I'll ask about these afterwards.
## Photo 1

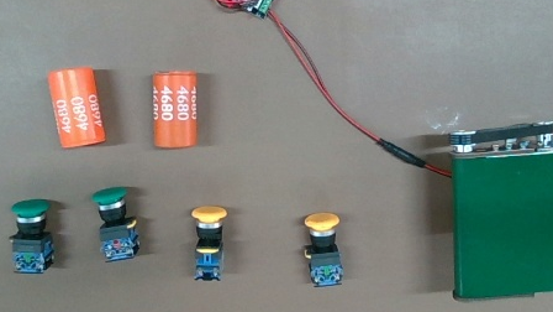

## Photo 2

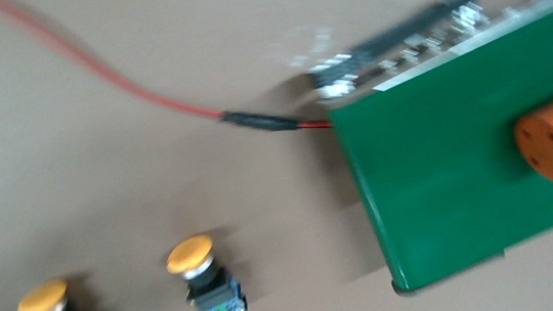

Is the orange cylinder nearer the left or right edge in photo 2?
right
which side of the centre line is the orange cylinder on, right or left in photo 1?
left
